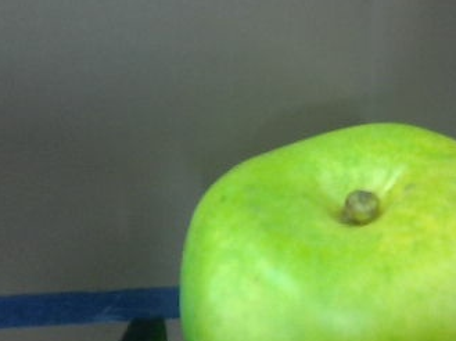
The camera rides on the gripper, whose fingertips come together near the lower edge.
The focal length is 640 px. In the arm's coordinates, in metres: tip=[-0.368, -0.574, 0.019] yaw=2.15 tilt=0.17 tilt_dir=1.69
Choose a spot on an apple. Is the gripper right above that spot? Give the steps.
Apple: at (370, 272)
Where the gripper would land: (344, 294)
Offset right in the picture: about -0.004 m
Offset up in the picture: about 0.032 m
Picture right, in the arm's axes = (cos(yaw), sin(yaw)) = (cos(2.15), sin(2.15)) = (-0.547, 0.837)
Picture up, in the arm's axes = (-sin(yaw), cos(yaw)) = (-0.837, -0.547)
Move = offset right * picture right + offset up * picture up = -0.004 * (-0.547, 0.837) + 0.032 * (-0.837, -0.547) = (-0.025, -0.021) m
Goal = tip + move = (-0.368, -0.574) + (-0.025, -0.021) = (-0.393, -0.595) m
Length of the move = sqrt((-0.025)^2 + (-0.021)^2) = 0.033 m
Lined up (within 0.02 m)? 0.033 >= 0.02, so no
